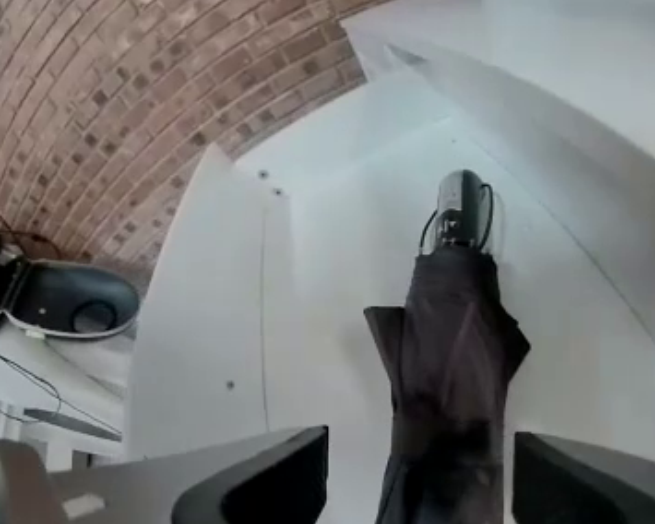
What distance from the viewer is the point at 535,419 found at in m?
0.110

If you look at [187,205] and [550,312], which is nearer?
[550,312]

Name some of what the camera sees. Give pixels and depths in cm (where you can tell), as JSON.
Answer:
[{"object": "white drawer", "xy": [211, 294], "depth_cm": 24.6}, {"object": "handle", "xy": [464, 203], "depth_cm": 18.1}, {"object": "black folded umbrella", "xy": [452, 362]}]

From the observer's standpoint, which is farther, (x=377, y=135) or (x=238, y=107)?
(x=238, y=107)

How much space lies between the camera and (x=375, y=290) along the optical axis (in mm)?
226

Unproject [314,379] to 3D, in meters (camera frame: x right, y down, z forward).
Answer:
(-0.013, 0.090, 0.211)

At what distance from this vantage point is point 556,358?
120 mm

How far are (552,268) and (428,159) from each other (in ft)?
0.602

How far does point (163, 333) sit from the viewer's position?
0.191 m

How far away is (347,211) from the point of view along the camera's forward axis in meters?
0.305

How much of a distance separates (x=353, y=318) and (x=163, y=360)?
14.0cm

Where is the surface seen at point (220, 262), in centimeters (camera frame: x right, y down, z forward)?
(-10.2, 0.0, 27.5)

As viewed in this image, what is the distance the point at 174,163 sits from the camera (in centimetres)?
86.3

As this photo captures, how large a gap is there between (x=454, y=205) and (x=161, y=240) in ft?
3.681

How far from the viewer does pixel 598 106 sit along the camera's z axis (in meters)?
0.059

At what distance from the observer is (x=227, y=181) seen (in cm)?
34.4

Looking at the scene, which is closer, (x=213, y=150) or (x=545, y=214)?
(x=545, y=214)

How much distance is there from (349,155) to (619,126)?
32.0cm
